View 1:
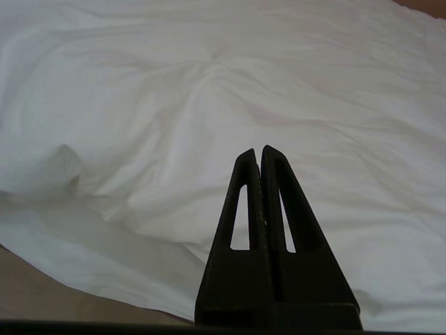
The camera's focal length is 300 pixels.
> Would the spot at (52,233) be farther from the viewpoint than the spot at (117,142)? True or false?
True.
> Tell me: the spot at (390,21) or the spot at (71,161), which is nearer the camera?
The spot at (71,161).
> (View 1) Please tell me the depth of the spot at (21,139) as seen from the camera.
35.1 centimeters.
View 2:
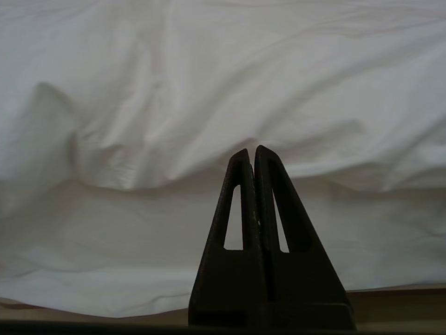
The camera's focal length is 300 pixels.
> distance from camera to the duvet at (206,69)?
30.0 centimeters.
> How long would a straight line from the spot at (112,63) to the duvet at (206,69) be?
9.1 centimeters.
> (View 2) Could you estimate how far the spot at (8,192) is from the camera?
29.0 centimeters.
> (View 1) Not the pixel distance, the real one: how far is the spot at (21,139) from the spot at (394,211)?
46.6 centimeters.
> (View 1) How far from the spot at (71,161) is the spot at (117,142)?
5.8 centimeters.
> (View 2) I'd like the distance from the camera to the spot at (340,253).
42.0 centimeters.
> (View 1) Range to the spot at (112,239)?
52.2 centimeters.
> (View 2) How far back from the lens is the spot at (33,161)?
28.1 centimeters.
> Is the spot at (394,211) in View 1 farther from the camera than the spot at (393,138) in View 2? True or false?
True.
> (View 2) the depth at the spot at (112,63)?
29.3 centimeters.
